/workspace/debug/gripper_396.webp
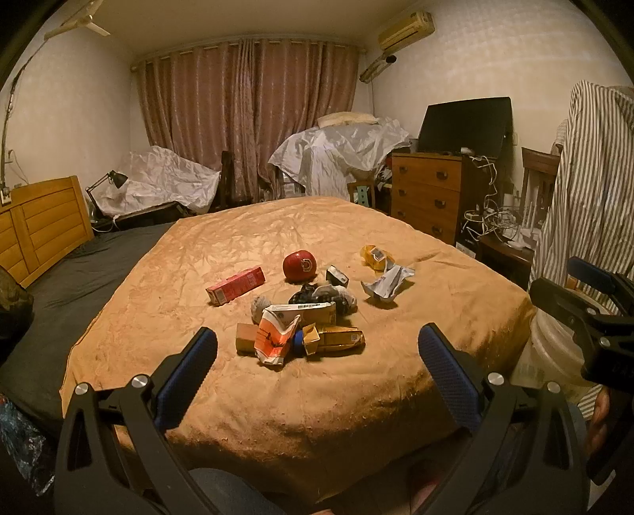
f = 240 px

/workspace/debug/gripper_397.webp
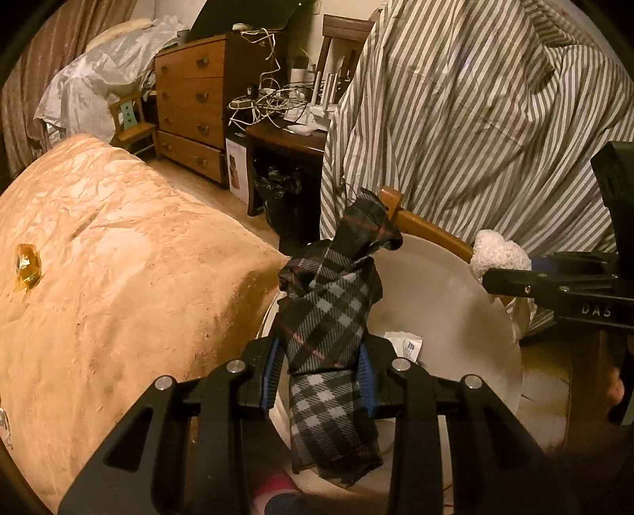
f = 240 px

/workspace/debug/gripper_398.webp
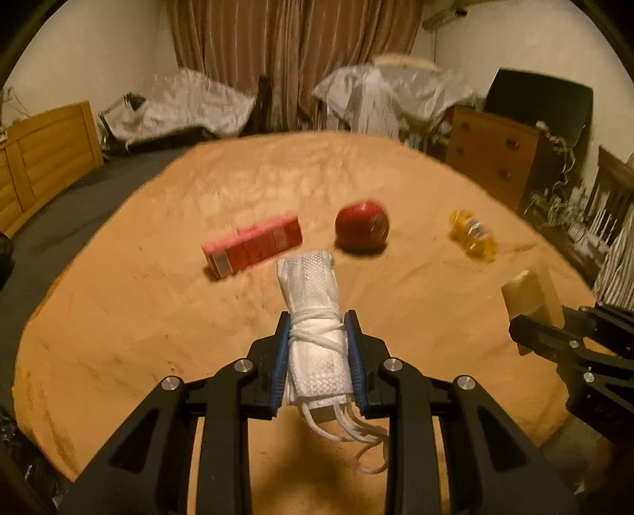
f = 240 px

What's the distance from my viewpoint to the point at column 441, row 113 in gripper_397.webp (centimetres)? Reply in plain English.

Measured from the camera, the point at column 441, row 113 in gripper_397.webp is 45.0 cm away.

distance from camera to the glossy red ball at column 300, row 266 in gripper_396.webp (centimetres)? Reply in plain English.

Measured from the camera, the glossy red ball at column 300, row 266 in gripper_396.webp is 52.6 cm away.

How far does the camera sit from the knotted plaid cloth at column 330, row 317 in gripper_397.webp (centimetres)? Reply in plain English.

The knotted plaid cloth at column 330, row 317 in gripper_397.webp appears at a camera distance of 9.1 cm.

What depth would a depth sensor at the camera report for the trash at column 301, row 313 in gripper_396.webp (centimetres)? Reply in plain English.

Judging by eye, the trash at column 301, row 313 in gripper_396.webp is 38.0 cm from the camera.

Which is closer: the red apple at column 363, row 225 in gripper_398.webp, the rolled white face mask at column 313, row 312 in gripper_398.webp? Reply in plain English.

Between the red apple at column 363, row 225 in gripper_398.webp and the rolled white face mask at column 313, row 312 in gripper_398.webp, the one closer to the camera is the rolled white face mask.

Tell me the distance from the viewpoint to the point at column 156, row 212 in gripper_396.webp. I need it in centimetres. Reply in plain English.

The range from the camera to the point at column 156, row 212 in gripper_396.webp is 146.6 cm.

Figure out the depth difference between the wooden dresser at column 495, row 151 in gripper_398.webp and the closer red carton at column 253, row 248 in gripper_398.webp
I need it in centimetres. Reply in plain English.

Relative to the camera, the wooden dresser at column 495, row 151 in gripper_398.webp is deeper than the red carton at column 253, row 248 in gripper_398.webp by 70.7 cm.

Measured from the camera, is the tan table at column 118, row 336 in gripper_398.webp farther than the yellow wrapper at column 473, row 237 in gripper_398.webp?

No

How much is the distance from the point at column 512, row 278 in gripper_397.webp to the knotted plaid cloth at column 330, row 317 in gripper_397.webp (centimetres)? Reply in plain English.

Between the point at column 512, row 278 in gripper_397.webp and the knotted plaid cloth at column 330, row 317 in gripper_397.webp, the distance is 13.4 cm.

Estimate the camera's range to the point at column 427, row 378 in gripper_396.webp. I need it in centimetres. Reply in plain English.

The camera sees the point at column 427, row 378 in gripper_396.webp at a depth of 29.9 cm.

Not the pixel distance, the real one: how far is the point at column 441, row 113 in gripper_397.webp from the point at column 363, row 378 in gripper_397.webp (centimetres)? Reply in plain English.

The point at column 441, row 113 in gripper_397.webp and the point at column 363, row 378 in gripper_397.webp sit about 61.3 cm from each other.

